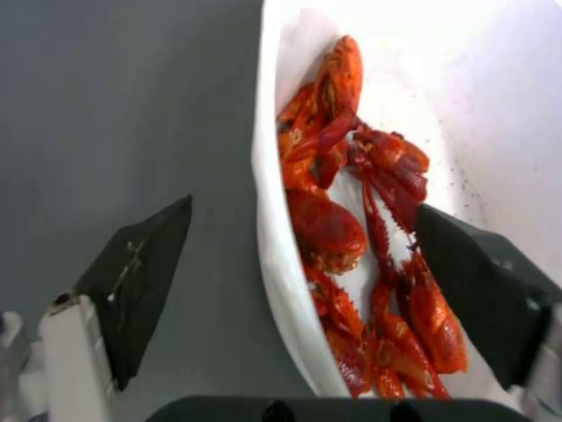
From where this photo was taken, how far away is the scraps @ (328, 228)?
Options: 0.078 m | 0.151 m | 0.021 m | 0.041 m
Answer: 0.151 m
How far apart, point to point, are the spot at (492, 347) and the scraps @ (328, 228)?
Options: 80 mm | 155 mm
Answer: 80 mm
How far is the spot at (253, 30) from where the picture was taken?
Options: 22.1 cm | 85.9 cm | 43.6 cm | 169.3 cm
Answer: 22.1 cm
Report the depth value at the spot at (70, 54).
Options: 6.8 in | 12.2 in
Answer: 6.8 in
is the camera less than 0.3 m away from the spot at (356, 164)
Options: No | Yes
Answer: Yes
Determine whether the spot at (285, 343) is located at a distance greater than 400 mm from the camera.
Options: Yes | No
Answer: No
